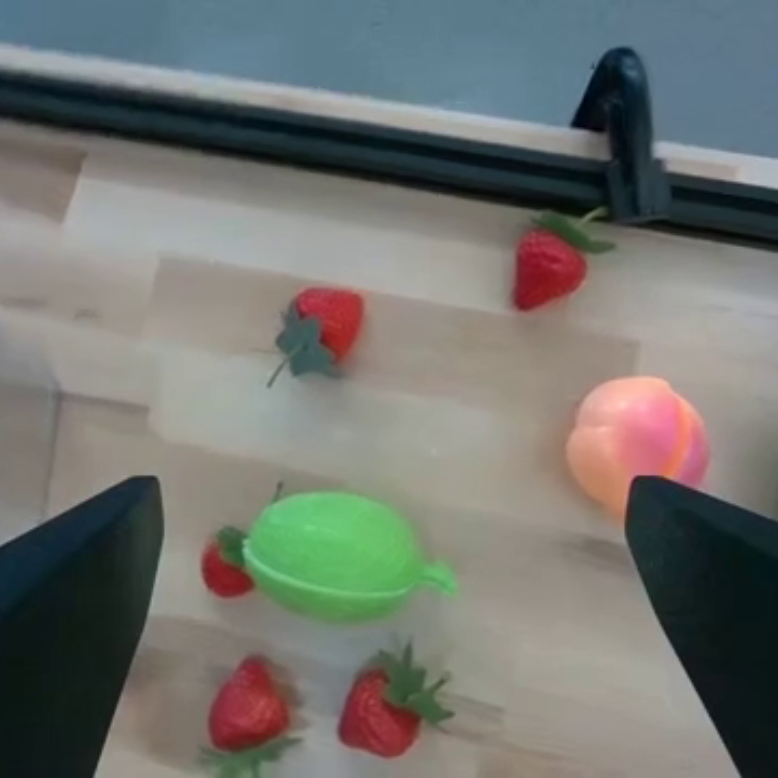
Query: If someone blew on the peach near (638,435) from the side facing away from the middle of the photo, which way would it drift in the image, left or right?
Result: left
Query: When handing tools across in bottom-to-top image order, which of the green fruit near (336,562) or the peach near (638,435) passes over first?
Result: the green fruit
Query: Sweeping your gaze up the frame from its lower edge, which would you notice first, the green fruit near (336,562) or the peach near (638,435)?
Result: the green fruit
